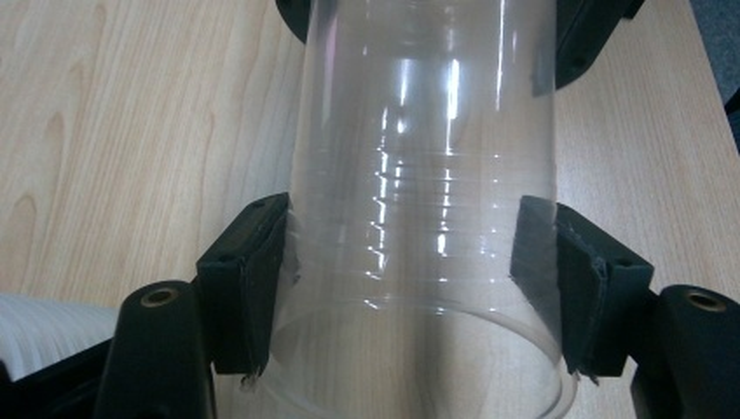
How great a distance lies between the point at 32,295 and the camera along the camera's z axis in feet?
0.58

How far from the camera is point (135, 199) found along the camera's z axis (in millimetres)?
191

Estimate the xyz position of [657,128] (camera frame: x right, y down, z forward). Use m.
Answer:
(0.137, -0.039, 0.179)

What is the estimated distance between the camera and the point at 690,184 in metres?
0.17

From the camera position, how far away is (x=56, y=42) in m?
0.24

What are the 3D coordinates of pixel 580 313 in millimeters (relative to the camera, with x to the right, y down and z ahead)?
(44, 21, 78)

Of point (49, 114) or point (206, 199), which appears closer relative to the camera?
point (206, 199)

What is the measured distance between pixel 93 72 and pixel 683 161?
0.32 m

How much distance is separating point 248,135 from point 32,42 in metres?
0.17

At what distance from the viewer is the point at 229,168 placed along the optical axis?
192mm

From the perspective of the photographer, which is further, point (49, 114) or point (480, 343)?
point (49, 114)

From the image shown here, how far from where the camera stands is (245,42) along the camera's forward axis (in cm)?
22.1

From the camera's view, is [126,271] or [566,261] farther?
[126,271]

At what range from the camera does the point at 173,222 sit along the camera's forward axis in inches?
7.25

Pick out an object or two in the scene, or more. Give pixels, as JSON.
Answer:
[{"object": "cup", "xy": [419, 219]}]

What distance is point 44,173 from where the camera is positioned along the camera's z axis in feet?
0.66

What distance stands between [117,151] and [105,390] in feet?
0.63
